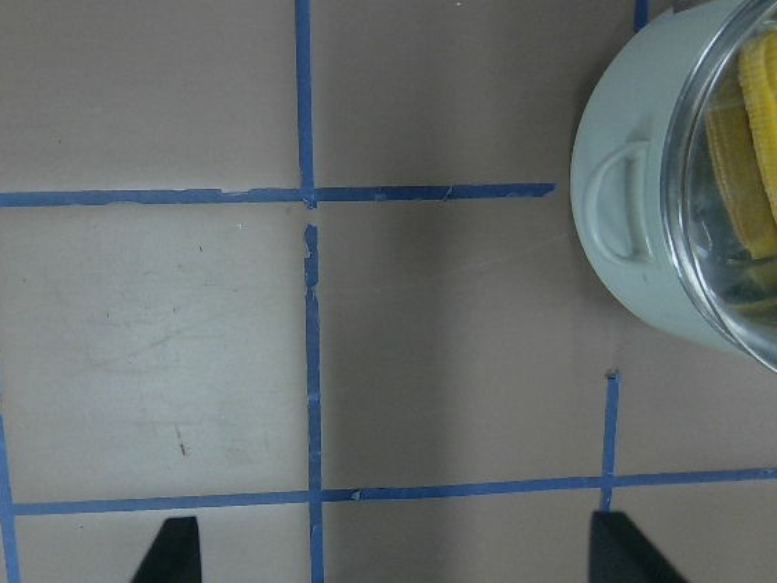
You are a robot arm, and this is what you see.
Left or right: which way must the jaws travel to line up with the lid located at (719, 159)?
Right

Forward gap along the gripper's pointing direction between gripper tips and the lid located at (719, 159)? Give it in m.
0.303 m

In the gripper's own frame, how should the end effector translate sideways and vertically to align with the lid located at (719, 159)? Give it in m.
0.256 m right, then 0.126 m up

